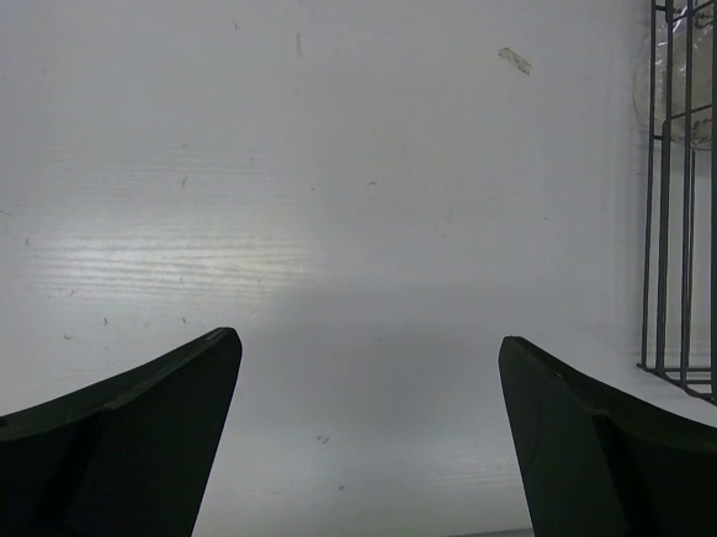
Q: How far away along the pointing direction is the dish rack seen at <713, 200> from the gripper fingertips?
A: 159mm
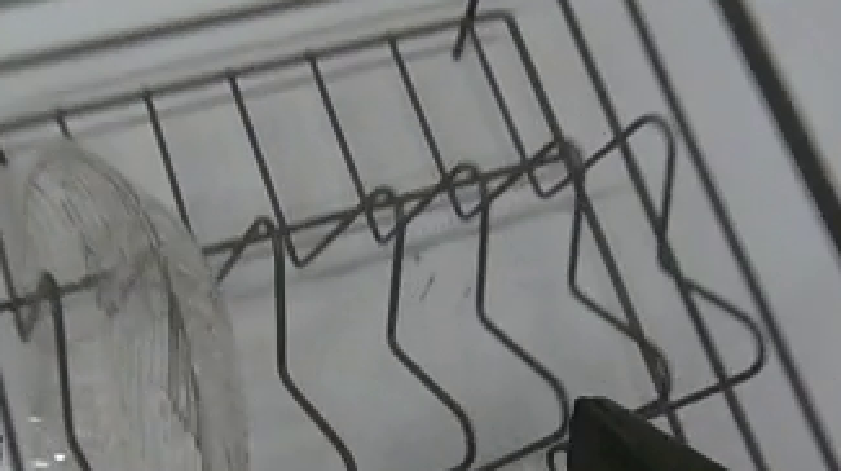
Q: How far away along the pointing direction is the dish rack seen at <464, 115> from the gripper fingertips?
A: 218mm
